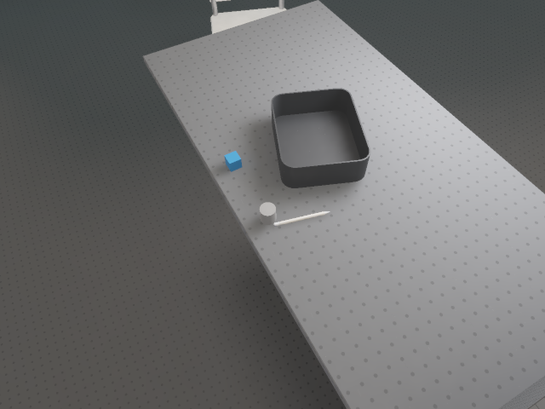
What's nearer the camera in this picture, the bin located at (318, 138) or the pen located at (301, 218)? Tell me briefly. Going with the pen.
How much distance separates the camera from the block located at (232, 161)? Tell me briefly. Depth: 1.109 m.
The cylinder located at (267, 213) — depth? Tell me briefly. Roughly 1.000 m.
Give the range difference of the spot at pixel (335, 64) relative to the spot at pixel (376, 181). Tell me briefly. It's 0.296 m deeper.
How far does the spot at pixel (296, 175) lie from the point of view of this shot? Tell me briefly. The depth is 1.049 m.
The block located at (232, 161) and the bin located at (318, 138): distance? Tell me briefly. I'd say 0.272 m.
